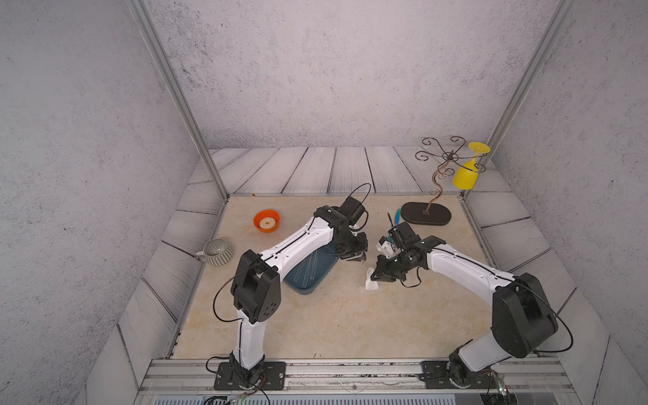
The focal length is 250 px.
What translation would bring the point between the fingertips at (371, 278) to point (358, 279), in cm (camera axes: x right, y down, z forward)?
-2.9, 3.0, 10.5
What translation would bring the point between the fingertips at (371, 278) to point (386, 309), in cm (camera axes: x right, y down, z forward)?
5.9, 11.4, 3.4
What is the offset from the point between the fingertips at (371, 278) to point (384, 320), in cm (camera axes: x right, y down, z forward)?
4.6, 14.1, 1.0
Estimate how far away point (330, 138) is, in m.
1.053
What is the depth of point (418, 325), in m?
0.842
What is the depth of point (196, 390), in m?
0.728
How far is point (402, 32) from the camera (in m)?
0.777
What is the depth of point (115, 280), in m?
0.639
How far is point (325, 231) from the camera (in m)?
0.593
